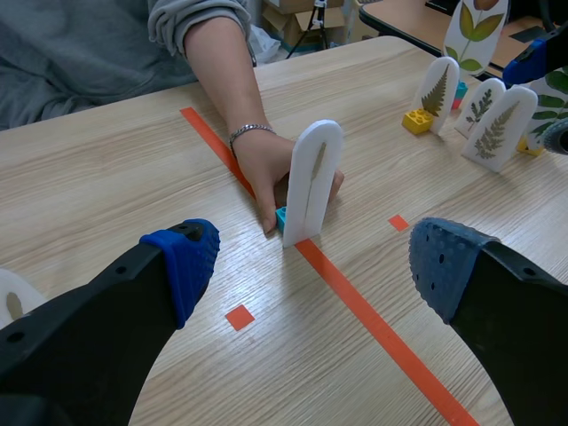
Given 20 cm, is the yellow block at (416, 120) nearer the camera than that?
No.
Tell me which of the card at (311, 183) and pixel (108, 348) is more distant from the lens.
The card at (311, 183).
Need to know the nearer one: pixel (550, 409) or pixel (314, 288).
Pixel (550, 409).
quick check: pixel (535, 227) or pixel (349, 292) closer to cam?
Pixel (349, 292).
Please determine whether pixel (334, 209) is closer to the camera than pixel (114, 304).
No.
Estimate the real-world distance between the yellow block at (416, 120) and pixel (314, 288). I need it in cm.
33.3 cm.
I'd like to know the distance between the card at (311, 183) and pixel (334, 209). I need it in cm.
11.0 cm.
